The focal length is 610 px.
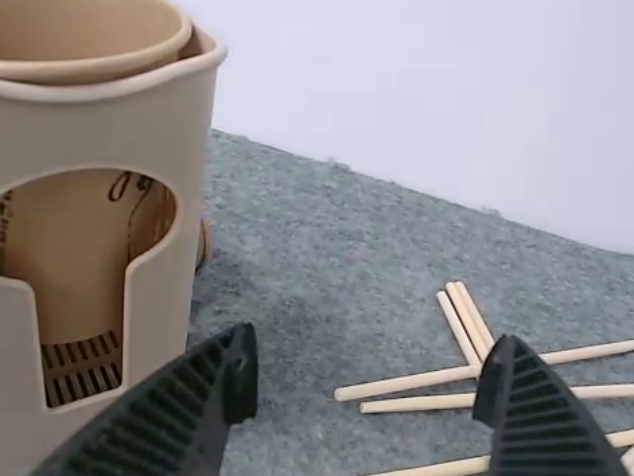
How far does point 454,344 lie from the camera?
0.325 m

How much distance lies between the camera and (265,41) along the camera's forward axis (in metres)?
0.456

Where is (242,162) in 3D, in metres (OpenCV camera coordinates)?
(-0.055, -0.056, 0.448)

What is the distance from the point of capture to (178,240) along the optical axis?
0.170m

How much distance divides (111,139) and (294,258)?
0.229 metres

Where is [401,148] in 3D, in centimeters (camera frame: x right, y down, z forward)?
(6.4, -6.8, 46.6)

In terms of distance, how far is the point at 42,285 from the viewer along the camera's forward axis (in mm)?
162

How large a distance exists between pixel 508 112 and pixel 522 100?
0.012 metres

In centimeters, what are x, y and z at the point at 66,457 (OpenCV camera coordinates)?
(-3.7, 3.2, 8.9)

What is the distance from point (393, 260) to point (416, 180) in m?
0.114

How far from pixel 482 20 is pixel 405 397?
25.6 cm

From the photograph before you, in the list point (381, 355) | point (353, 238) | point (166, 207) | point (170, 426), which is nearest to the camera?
point (170, 426)

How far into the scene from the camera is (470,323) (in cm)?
33.8

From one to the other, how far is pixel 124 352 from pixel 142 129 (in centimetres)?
7.3

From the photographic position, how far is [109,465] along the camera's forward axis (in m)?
0.089

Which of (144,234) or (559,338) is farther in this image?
(559,338)

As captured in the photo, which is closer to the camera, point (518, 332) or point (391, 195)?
point (518, 332)

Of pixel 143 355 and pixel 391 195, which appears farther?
pixel 391 195

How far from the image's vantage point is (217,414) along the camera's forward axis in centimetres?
11.1

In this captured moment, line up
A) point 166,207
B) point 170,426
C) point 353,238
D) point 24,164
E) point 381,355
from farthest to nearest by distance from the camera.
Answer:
point 353,238 → point 381,355 → point 166,207 → point 24,164 → point 170,426

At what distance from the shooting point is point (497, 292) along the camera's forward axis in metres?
0.372

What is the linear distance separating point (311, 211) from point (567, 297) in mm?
166

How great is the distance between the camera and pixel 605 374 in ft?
1.074
